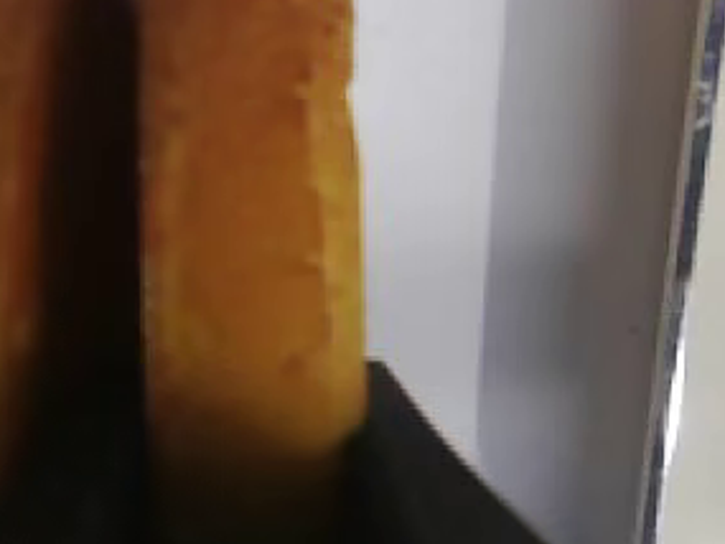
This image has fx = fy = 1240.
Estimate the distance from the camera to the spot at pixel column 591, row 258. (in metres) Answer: Approximately 0.211 m.
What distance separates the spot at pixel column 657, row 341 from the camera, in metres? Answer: Approximately 0.198 m.
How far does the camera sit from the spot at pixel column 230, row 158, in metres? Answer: Approximately 0.098 m.
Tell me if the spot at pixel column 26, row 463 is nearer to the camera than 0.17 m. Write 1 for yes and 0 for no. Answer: 1
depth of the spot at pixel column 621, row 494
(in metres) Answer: Approximately 0.232 m.
